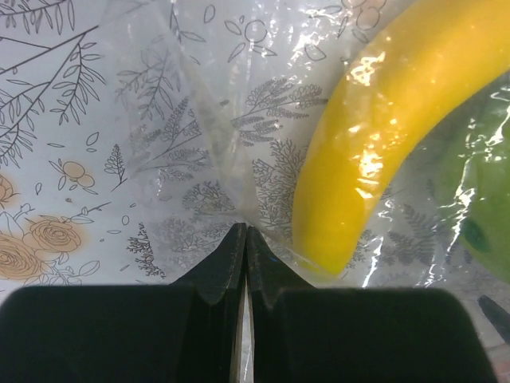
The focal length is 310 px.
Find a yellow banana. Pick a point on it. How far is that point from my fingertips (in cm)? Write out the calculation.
Where the fingertips would meet: at (245, 232), depth ≈ 14.9 cm
Yellow banana: at (445, 48), depth ≈ 9.7 cm
Ahead = object depth - fingertip depth = 9.7 - 14.9 = -5.2 cm
Right of the fingertips ≈ 6.3 cm
Down from the fingertips ≈ -6.4 cm
Straight-line distance = √(ahead² + right² + down²) = √((-5.2)² + 6.3² + (-6.4)²) = 10.4 cm
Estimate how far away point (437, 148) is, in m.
0.15
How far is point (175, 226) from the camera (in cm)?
17.6
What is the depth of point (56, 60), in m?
0.12
